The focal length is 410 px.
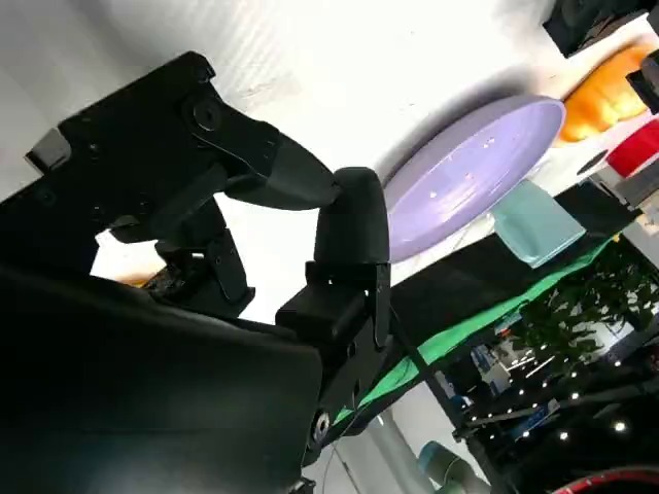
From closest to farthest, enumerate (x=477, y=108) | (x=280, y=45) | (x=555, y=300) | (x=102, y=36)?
(x=102, y=36)
(x=280, y=45)
(x=477, y=108)
(x=555, y=300)

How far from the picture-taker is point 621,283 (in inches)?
142.87

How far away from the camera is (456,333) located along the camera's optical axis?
98.9 cm

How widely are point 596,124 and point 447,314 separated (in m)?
0.640

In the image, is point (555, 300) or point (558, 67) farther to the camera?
point (555, 300)

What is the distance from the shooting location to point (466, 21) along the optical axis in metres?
0.198

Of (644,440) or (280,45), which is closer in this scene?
(280,45)

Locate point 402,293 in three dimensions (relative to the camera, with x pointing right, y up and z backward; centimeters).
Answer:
(16.7, -10.0, -93.9)

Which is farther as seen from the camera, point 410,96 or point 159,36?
point 410,96

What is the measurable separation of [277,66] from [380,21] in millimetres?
49

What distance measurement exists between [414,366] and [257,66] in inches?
34.41

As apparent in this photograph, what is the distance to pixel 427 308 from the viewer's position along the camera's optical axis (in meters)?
0.936

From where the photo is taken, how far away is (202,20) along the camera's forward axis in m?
0.129

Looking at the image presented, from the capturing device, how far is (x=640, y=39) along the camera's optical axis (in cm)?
34.2

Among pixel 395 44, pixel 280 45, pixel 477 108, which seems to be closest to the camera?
pixel 280 45

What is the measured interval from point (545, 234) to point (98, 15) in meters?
0.496

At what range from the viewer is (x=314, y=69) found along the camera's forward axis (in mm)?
172

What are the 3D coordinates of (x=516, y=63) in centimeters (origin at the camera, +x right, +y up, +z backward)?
(12.2, 12.3, -26.1)

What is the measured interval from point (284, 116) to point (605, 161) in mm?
753

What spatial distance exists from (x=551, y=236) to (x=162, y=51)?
1.569 ft

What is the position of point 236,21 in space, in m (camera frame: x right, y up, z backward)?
(-0.032, 0.078, -0.135)

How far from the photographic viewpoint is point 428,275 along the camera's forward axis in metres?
0.968

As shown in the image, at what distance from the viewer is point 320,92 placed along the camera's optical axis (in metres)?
0.185
